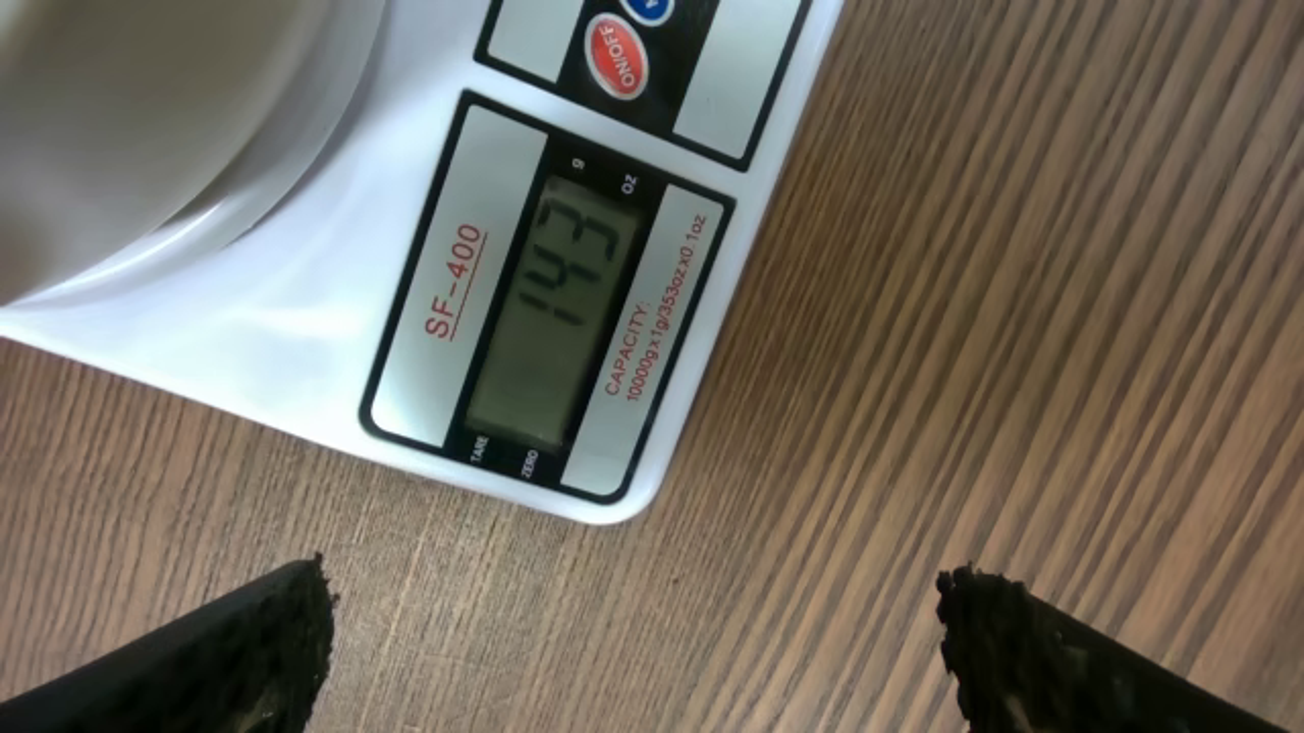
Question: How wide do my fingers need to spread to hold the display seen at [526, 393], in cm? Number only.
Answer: 1.9

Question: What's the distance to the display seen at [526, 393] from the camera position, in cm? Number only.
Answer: 13.2

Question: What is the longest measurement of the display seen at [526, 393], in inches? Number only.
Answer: 2.0

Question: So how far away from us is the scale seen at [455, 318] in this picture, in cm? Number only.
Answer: 12.7

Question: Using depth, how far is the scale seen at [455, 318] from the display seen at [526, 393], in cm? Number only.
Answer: 2.0

